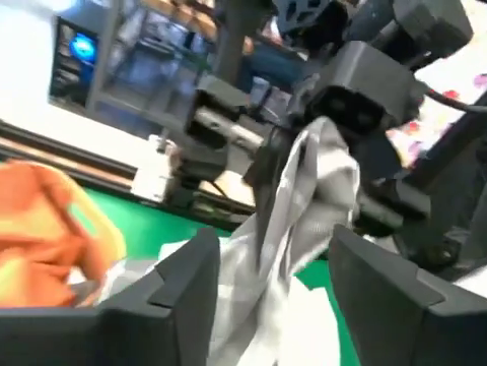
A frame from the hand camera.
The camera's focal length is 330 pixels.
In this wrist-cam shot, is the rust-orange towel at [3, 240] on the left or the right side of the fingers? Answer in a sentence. To bring the tool in line with the rust-orange towel at [3, 240], nudge it left.
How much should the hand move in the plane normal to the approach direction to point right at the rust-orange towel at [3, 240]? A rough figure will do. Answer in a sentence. The in-plane displacement from the gripper axis to the rust-orange towel at [3, 240] amounts to 10 inches to the left and 4 inches down.
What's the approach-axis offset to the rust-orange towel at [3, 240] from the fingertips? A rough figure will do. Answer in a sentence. Projected onto the approach axis, the distance from the fingertips to the rust-orange towel at [3, 240] comes to 8 inches.
